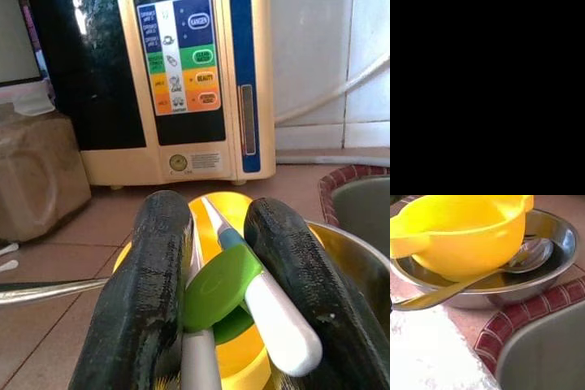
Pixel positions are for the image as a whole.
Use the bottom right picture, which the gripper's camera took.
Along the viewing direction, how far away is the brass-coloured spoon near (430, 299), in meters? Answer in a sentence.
The brass-coloured spoon near (430, 299) lies at roughly 0.249 meters from the camera.
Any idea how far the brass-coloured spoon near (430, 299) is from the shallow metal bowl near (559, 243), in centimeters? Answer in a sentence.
The distance of the brass-coloured spoon near (430, 299) from the shallow metal bowl near (559, 243) is about 14.1 centimeters.
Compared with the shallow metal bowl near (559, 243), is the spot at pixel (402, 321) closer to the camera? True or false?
true
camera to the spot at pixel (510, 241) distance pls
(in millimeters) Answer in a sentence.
The spot at pixel (510, 241) has a depth from the camera of 290 millimeters.
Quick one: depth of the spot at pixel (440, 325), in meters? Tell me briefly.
The spot at pixel (440, 325) sits 0.230 meters from the camera.
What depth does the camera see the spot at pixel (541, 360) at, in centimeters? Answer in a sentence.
The z-distance from the camera to the spot at pixel (541, 360) is 31.4 centimeters.
